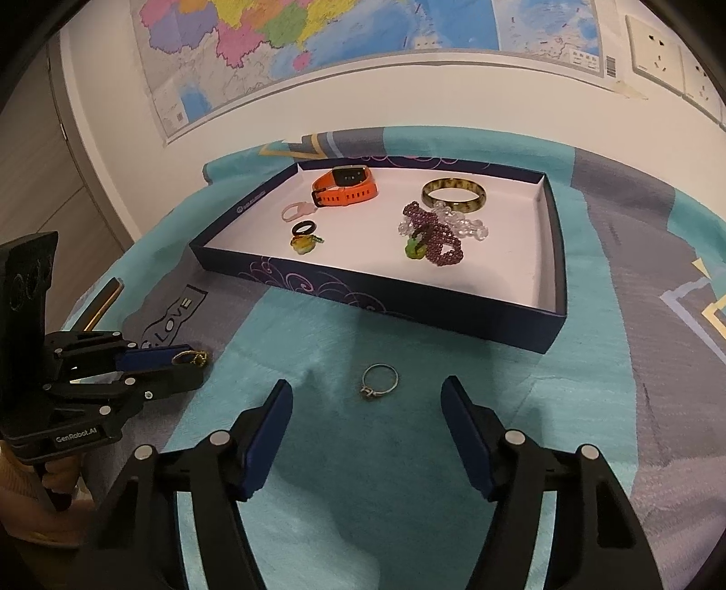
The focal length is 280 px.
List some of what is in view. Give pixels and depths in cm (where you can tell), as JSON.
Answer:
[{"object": "small gold beaded ornament", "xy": [191, 359], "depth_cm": 16.1}, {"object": "orange watch", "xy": [345, 186]}, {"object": "dark blue tray", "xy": [363, 295], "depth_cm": 15.8}, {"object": "thin silver ring", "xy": [380, 384]}, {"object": "bangle", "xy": [454, 195]}, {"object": "black ring", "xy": [305, 228]}]

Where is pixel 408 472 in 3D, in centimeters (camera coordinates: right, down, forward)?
(1.9, 6.8, 10.5)

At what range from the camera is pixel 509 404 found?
114mm

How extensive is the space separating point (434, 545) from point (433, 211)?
0.728ft

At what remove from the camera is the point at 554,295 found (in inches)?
5.06

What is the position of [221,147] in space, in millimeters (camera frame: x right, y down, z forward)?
(-310, -360, 463)

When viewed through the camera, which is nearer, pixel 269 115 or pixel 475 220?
pixel 475 220

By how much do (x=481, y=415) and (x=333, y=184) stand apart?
29.1 centimetres

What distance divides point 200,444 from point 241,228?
24.9cm

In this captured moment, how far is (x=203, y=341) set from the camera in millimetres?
180

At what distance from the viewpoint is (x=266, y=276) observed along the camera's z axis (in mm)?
194

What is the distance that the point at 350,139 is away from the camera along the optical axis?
1.129 feet

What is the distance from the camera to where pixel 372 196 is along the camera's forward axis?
0.852 ft

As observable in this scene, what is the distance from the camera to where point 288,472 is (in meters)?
0.112

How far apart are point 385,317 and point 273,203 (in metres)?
0.222

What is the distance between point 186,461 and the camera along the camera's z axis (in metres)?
0.062

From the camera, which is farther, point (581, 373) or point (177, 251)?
point (177, 251)

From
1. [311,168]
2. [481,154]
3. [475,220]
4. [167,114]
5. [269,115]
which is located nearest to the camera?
[475,220]
